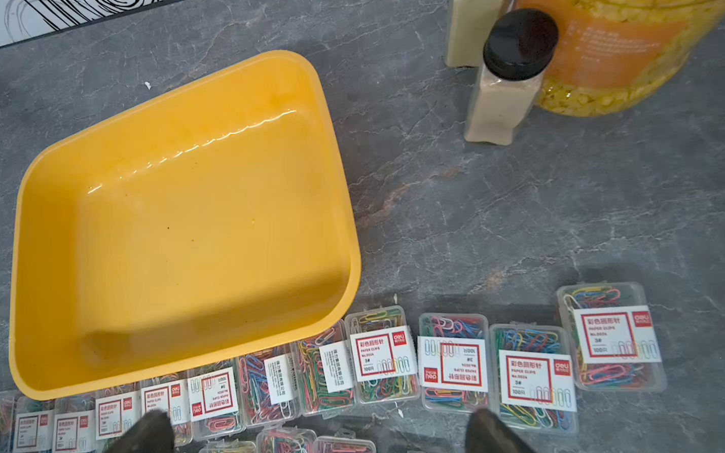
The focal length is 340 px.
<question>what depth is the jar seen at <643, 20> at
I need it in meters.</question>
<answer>0.229 m</answer>
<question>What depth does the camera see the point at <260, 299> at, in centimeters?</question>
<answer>32.9 cm</answer>
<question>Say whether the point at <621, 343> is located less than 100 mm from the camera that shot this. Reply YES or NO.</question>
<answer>NO</answer>
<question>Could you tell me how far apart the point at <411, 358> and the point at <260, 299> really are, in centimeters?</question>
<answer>15.3 cm</answer>
